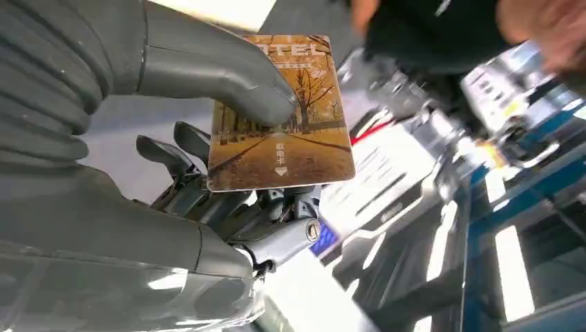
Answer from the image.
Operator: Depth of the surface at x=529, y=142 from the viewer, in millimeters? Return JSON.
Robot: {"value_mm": 1727}
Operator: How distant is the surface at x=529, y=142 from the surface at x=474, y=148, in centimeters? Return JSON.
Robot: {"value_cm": 29.2}
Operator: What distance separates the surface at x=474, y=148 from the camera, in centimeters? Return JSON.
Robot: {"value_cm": 180.4}
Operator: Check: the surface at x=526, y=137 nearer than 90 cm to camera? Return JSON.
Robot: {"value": false}
